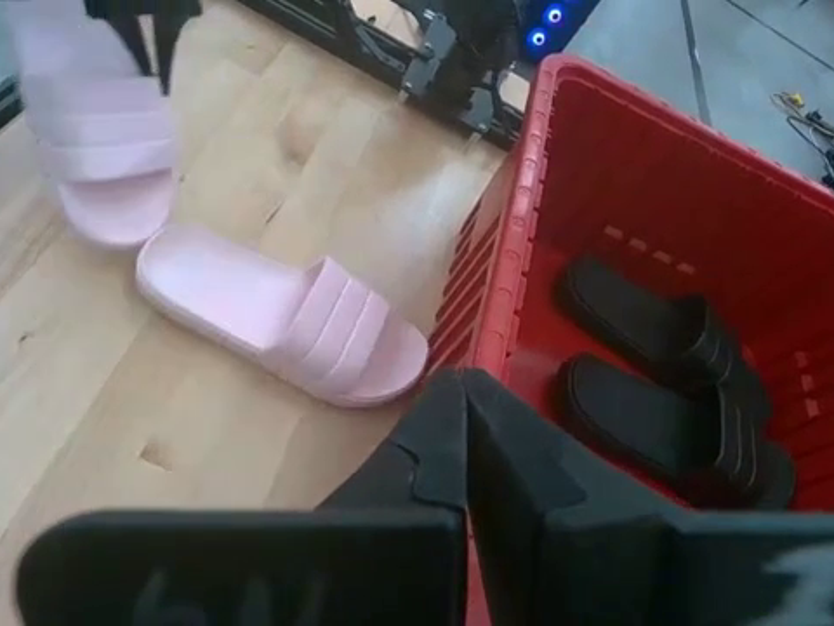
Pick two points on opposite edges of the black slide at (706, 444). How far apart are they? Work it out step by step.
Real size: about 25.7 cm
Edge pixels: (571, 362), (791, 495)
Size in the image = sqrt((791 - 571)^2 + (495 - 362)^2) = 257 px
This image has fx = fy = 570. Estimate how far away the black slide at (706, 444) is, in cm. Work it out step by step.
Depth = focal length * real size / size in the image = 570 * 25.7 / 257 = 57.0 cm
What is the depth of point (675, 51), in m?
3.567
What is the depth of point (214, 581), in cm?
3.5
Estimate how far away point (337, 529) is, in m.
0.035
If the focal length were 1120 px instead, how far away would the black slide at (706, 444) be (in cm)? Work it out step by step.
Depth = focal length * real size / size in the image = 1120 * 25.7 / 257 = 112.0 cm
